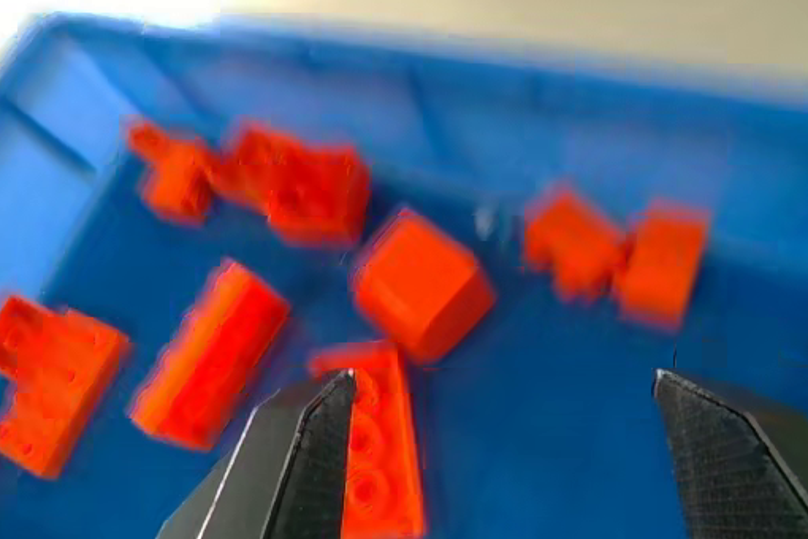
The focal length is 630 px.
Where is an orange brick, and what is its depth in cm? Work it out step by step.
Position in the image: (420, 286)
Opposite edges: (375, 244), (468, 330)
Size in pixels = sqrt((468 - 375)^2 + (330 - 244)^2) = 127 px
True size: about 4.1 cm
Depth = focal length * true size / size in pixels = 630 * 4.1 / 127 = 20.3 cm
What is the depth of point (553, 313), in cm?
20.4
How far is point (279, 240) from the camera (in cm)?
24.7
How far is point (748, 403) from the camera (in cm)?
7.9
